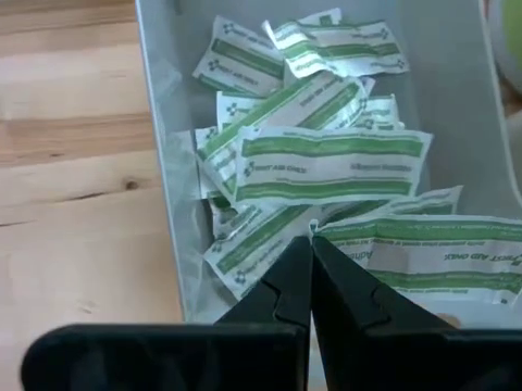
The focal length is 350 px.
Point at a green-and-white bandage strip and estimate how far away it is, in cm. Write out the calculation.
Position in the image: (442, 256)
Edge pixels: (440, 300), (441, 216)
Size in pixels = √((441 − 440)² + (300 − 216)²) = 84 px
Physical size ≈ 3.2 cm
Distance = focal length × physical size ÷ size in pixels = 350 × 3.2 ÷ 84 = 13.3 cm
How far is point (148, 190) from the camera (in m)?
0.183
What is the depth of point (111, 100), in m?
0.182
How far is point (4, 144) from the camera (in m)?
0.175
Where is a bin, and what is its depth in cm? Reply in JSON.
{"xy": [446, 91], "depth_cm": 17.3}
